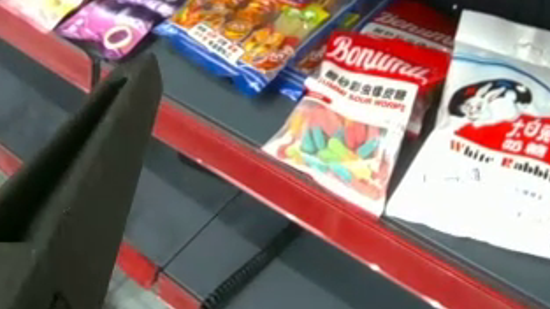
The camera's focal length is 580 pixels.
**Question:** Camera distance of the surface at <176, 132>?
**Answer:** roughly 60.5 centimetres

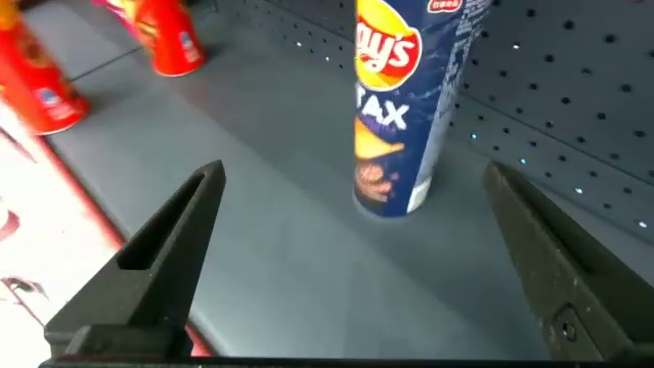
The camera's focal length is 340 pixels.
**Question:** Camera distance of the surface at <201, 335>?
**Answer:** roughly 24.2 centimetres

